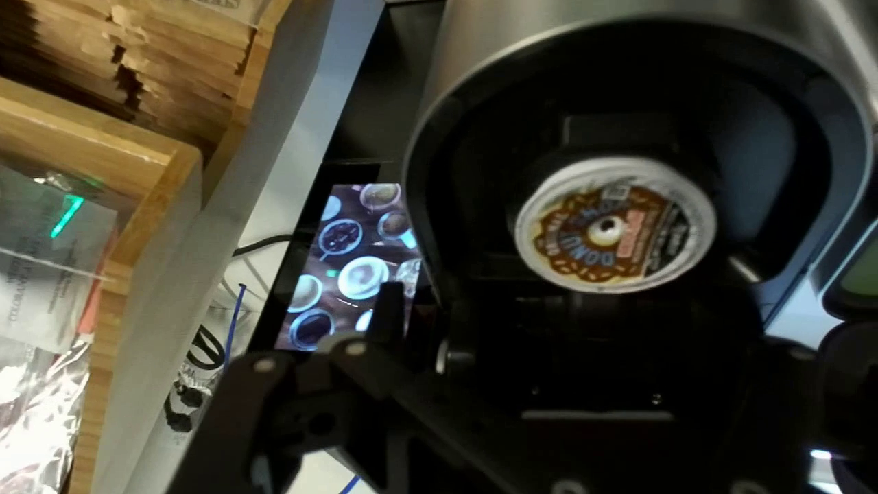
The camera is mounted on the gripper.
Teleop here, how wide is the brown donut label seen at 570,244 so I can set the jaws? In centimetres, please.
It's about 4 cm across.
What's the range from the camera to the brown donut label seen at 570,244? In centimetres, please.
It's roughly 14 cm from the lens.
